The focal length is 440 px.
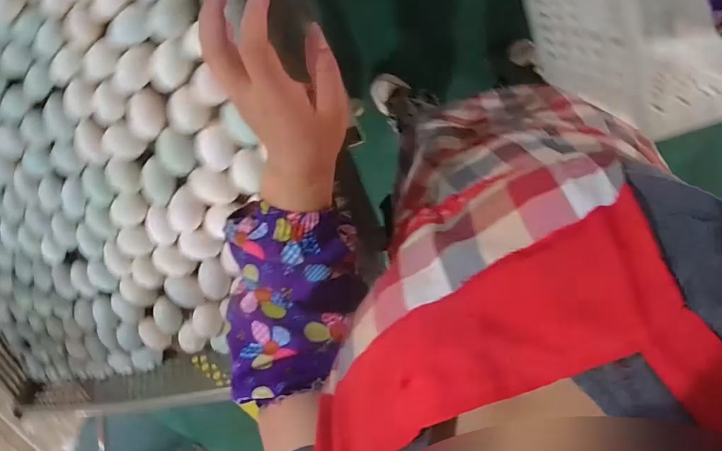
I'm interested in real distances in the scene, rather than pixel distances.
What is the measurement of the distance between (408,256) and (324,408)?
0.390ft

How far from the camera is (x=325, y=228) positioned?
0.326 metres

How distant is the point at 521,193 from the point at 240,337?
253 millimetres

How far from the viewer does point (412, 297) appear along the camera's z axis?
25.5 centimetres

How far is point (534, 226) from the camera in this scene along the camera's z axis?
0.218 metres

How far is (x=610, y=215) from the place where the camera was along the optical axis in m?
0.187

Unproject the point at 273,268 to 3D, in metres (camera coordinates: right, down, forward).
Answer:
(-0.065, 0.032, 0.319)

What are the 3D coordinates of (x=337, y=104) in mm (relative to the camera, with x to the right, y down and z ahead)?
(-16, -76, 269)

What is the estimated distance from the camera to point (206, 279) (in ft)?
1.852

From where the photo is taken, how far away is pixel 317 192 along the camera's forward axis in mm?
316

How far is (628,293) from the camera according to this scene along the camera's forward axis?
16.0cm

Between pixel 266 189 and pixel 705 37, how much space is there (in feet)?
2.122

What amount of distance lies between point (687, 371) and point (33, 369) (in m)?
0.991

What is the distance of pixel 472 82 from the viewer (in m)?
1.126

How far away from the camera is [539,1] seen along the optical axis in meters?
0.473

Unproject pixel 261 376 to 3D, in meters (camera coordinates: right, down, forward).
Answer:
(-0.082, 0.124, 0.336)
